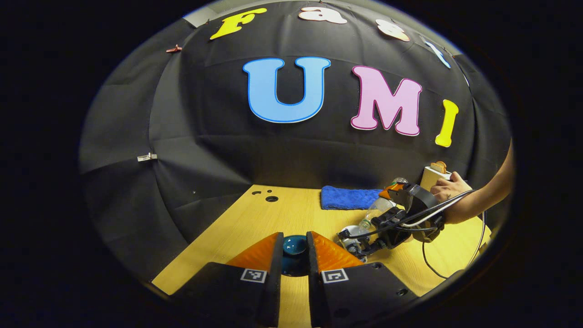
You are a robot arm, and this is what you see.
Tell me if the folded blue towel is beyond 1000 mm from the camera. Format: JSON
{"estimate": false}
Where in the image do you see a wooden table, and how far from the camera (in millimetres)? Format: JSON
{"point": [273, 218], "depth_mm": 463}
